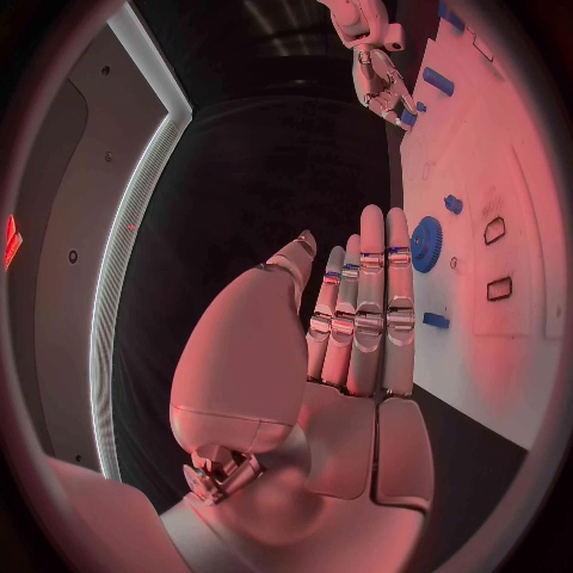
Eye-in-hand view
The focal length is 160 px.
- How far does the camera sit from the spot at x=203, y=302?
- Roughly 67.7 cm from the viewpoint.
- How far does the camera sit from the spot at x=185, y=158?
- Roughly 79.0 cm from the viewpoint.
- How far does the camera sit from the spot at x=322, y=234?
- Roughly 61.5 cm from the viewpoint.
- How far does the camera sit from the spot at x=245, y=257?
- Roughly 65.7 cm from the viewpoint.
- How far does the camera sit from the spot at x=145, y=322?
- Roughly 73.2 cm from the viewpoint.
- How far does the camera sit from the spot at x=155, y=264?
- Roughly 74.4 cm from the viewpoint.
